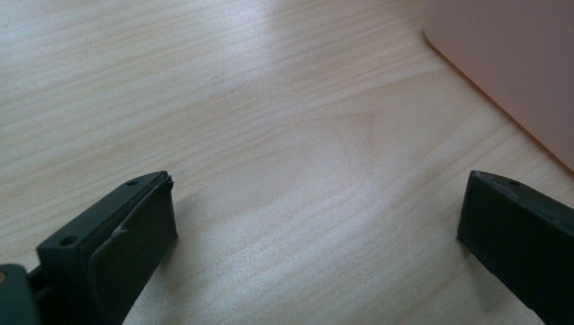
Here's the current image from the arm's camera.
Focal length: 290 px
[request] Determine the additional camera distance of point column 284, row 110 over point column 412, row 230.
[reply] 0.9 in
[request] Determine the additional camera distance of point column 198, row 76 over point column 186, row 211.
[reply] 1.1 in
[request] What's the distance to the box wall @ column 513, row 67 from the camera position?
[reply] 4.2 in
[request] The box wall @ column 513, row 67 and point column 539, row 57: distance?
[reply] 0.4 in
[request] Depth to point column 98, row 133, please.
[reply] 4.5 in
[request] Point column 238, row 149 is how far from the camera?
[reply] 4.4 in
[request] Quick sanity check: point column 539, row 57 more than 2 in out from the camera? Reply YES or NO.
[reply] YES
